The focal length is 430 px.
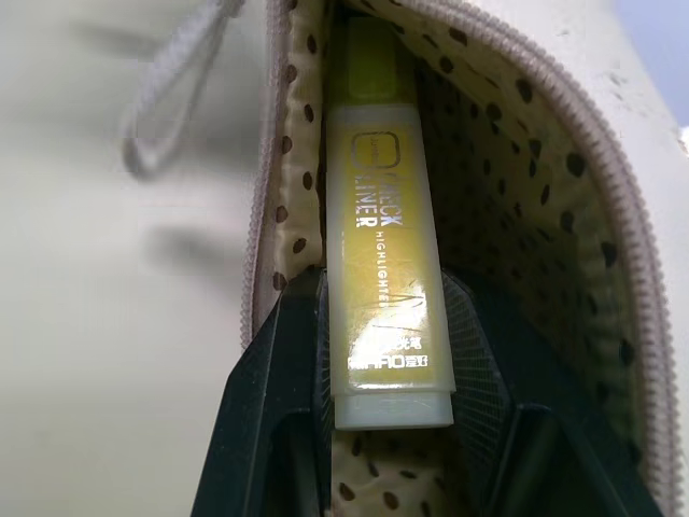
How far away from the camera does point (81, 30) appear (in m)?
0.153

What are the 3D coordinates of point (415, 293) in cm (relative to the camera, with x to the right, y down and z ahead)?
(1.5, 0.7, 8.2)

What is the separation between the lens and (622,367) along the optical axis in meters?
0.065

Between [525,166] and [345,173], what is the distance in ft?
0.122

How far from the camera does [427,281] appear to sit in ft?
0.274

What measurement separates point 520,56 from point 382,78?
0.124 ft

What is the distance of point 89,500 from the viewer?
0.329 feet

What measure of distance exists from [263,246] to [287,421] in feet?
0.132

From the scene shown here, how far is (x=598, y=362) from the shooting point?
0.069 meters

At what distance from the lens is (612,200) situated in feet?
0.212

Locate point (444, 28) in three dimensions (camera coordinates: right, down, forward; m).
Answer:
(0.019, -0.042, 0.076)

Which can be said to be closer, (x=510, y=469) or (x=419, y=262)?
(x=510, y=469)

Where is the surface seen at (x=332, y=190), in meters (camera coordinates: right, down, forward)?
(-0.002, -0.015, 0.093)

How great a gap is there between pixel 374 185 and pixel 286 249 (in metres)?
0.024

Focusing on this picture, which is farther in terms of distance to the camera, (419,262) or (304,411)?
(419,262)

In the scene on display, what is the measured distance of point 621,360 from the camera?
65 mm

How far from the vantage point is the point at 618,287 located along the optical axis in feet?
0.211

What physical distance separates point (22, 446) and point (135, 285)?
4.8 cm

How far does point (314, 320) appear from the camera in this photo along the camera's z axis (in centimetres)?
7.5

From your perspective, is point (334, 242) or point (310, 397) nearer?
point (310, 397)
